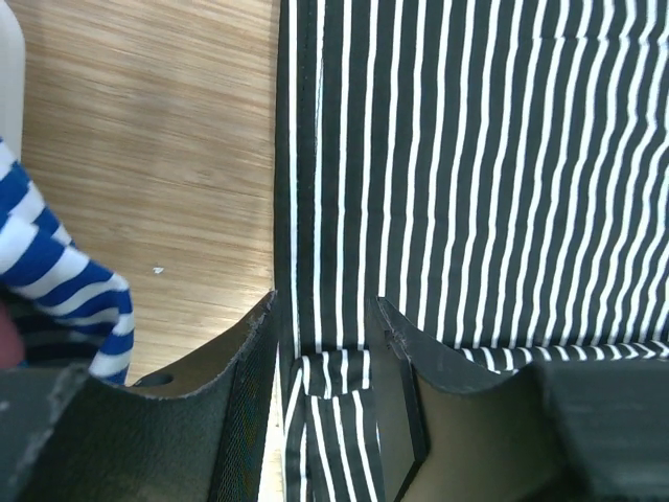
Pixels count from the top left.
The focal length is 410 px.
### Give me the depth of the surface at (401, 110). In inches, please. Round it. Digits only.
6

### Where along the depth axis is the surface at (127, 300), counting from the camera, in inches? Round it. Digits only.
3

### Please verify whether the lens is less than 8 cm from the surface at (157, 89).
Nope.

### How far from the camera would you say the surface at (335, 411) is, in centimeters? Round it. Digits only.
19

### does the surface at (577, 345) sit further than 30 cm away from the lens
Nope.

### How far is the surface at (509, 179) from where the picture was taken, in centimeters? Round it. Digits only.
18

